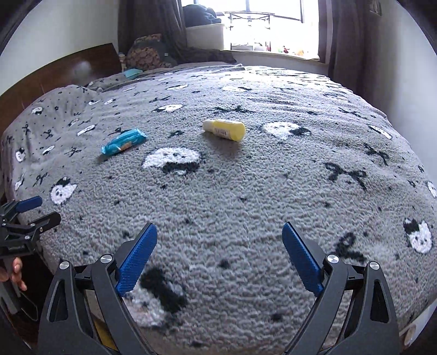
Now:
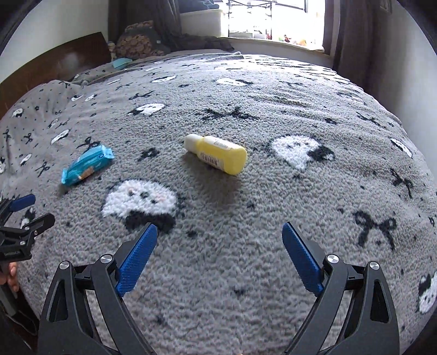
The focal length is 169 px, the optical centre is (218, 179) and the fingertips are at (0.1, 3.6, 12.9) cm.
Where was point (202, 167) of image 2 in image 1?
[216, 138]
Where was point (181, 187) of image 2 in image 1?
[202, 148]
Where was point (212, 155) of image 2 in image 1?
[222, 128]
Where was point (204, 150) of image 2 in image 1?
[217, 126]
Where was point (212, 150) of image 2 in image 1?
[222, 125]
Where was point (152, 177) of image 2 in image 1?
[181, 145]
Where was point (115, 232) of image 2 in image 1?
[154, 175]
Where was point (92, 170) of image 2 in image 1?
[130, 144]
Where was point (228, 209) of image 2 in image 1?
[234, 158]
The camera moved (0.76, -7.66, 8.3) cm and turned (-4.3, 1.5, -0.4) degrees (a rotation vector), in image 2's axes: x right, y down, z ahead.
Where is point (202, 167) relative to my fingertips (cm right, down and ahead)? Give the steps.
In image 1: (216, 138)
Lens distortion: small
Corrected for the turn = (216, 138) rotated by (4.3, -1.5, 0.4) degrees = (212, 124)
Disparity in y = 124 - 167 = -43 px
Pixels from centre = 124 - 179 = -55 px
Depth = (focal length * move down - pixels from centre * move ahead) / disparity = (169 * (-7.66) - (-55) * 8.3) / (-43) = (-1294.54 - (-456.5)) / (-43) = -838.04 / (-43) = 19.5 cm
Right of the camera = (x - centre x) * depth / focal length = (202 - 218) * 19.5 / 169 = -1.8 cm
Down from the camera = (y - centre y) * depth / focal length = (167 - 179) * 19.5 / 169 = -1.4 cm
From the fingertips = (right, down, depth) - fingertips = (-1.8, -1.4, 19.5) - (0.1, 3.6, 12.9) = (-1.9, -5.0, 6.6) cm
Between the fingers? no
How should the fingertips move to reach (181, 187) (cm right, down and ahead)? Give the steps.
In image 1: (202, 148)
Lens distortion: small
Corrected for the turn = (202, 148) rotated by (4.3, -1.5, 0.4) degrees = (197, 134)
Disparity in y = 134 - 187 = -53 px
Pixels from centre = 134 - 179 = -45 px
Depth = (focal length * move down - pixels from centre * move ahead) / disparity = (169 * (-7.66) - (-45) * 8.3) / (-53) = (-1294.54 - (-373.5)) / (-53) = -921.04 / (-53) = 17.4 cm
Right of the camera = (x - centre x) * depth / focal length = (181 - 218) * 17.4 / 169 = -3.8 cm
Down from the camera = (y - centre y) * depth / focal length = (187 - 179) * 17.4 / 169 = 0.8 cm
From the fingertips = (right, down, depth) - fingertips = (-3.8, 0.8, 17.4) - (0.1, 3.6, 12.9) = (-3.9, -2.8, 4.5) cm
Between the fingers? no
